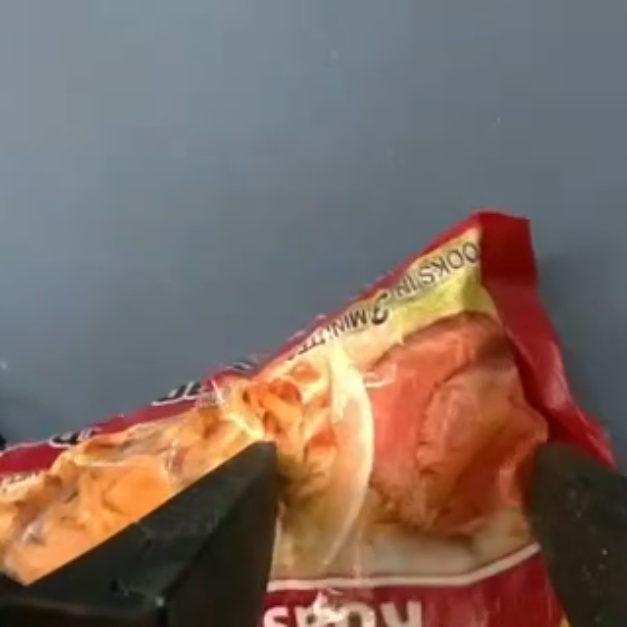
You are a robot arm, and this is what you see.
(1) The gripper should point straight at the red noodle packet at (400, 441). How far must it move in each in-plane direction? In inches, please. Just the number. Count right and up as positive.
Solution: [-0.1, 0.4]
